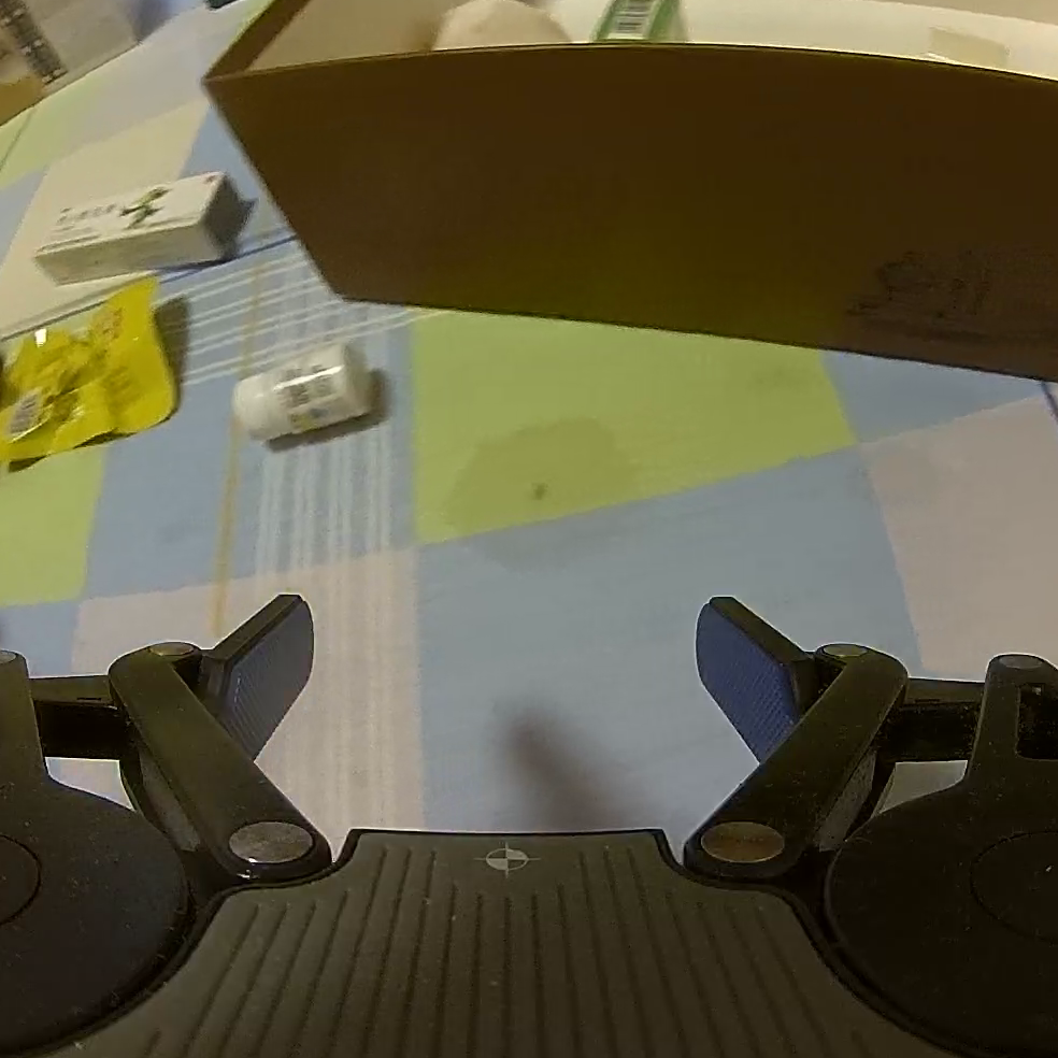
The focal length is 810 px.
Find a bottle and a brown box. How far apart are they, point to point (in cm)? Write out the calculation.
Bottle: at (319, 389), depth ~ 28.3 cm
Brown box: at (964, 113), depth ~ 16.4 cm
Gap across the image ~ 19.0 cm
Depth gap = 28.3 - 16.4 = 11.9 cm
Straight-line distance = sqrt(gap across the image**2 + depth gap**2) = sqrt(19.0**2 + 11.9**2) = 22.4 cm
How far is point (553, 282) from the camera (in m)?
0.28
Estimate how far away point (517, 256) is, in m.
0.28
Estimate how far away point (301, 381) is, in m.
0.28
